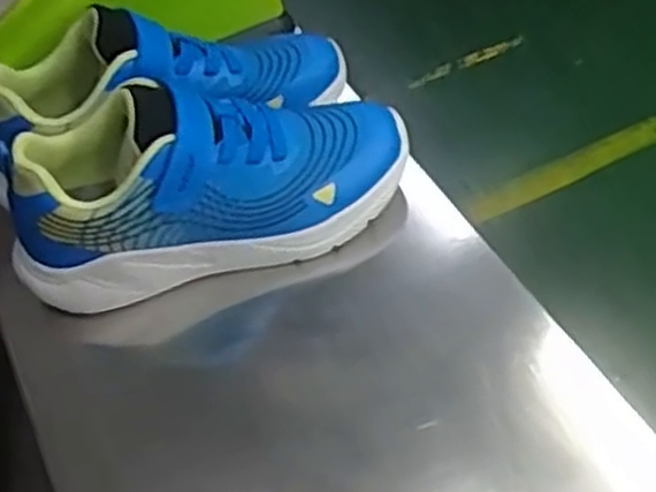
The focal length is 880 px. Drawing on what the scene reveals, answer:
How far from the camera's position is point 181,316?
52.1cm

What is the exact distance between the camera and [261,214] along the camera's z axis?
488mm

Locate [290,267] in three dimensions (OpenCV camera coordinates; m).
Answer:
(-0.022, 0.013, 0.515)

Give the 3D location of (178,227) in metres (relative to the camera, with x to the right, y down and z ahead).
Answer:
(-0.080, -0.010, 0.474)

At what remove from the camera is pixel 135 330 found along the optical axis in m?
0.52

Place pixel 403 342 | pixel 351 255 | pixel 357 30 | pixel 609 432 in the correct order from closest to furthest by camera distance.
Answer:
pixel 609 432 → pixel 403 342 → pixel 351 255 → pixel 357 30

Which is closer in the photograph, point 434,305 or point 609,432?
point 609,432

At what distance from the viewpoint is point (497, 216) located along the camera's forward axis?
1.819 feet

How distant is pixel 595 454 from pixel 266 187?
218 mm

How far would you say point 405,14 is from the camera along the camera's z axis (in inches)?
34.91

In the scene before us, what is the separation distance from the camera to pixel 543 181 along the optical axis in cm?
56.7

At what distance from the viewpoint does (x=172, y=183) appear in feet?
1.49

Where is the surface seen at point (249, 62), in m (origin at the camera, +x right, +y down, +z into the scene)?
(-0.049, -0.114, 0.559)

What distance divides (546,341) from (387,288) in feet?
0.31

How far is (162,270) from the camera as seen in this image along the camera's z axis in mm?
490

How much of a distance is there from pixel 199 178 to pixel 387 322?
12.5cm

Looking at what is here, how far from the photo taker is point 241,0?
62.1 centimetres

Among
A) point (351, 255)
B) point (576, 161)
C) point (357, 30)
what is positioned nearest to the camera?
point (351, 255)

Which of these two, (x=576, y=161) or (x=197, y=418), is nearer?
(x=197, y=418)

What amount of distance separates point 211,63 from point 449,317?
8.27 inches

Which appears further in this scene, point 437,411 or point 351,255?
point 351,255

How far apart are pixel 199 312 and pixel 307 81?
6.39 inches

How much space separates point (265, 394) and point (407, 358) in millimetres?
76
